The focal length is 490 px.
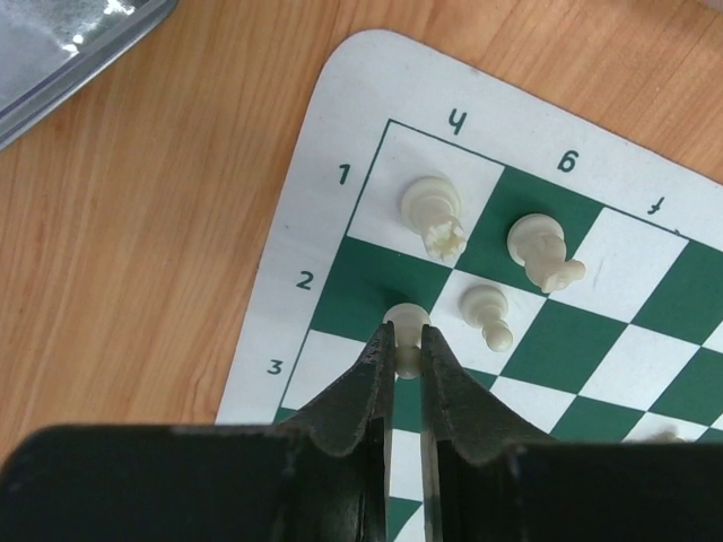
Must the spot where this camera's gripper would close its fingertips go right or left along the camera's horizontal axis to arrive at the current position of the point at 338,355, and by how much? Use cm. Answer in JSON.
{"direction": "left", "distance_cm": 2.2}

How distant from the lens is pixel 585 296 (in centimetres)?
16.6

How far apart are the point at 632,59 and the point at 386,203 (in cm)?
8.0

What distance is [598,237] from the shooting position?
0.508 feet

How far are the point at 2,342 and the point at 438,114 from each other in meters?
0.155

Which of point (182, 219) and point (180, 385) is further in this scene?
point (180, 385)

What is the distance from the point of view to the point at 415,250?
156mm

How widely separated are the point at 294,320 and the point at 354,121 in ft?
0.225

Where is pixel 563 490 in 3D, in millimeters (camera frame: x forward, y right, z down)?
(31, 13, 14)

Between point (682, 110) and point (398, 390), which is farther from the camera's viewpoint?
point (398, 390)

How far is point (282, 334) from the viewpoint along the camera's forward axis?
6.67 inches

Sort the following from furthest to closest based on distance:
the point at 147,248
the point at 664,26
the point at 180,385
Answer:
the point at 180,385 → the point at 147,248 → the point at 664,26

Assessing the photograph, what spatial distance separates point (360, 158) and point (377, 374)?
67mm

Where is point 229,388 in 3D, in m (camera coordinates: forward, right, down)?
(0.180, -0.047, 0.042)

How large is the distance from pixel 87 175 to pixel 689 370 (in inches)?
8.82

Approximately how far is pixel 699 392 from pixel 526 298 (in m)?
0.099

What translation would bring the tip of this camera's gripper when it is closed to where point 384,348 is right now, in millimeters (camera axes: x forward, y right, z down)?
(-31, -9, 0)

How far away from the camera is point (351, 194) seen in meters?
0.146

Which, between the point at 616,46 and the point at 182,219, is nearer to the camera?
the point at 616,46

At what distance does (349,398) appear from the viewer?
3.49 inches

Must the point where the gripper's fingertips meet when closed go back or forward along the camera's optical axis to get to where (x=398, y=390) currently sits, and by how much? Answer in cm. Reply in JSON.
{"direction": "forward", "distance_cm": 3.4}

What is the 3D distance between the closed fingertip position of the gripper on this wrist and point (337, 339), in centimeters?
3.2

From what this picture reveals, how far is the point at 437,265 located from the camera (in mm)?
158

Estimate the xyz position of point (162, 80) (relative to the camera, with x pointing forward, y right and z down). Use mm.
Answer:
(130, -50, -49)

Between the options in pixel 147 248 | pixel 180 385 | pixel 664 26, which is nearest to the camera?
pixel 664 26

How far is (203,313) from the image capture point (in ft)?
0.542

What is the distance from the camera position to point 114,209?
5.78 inches
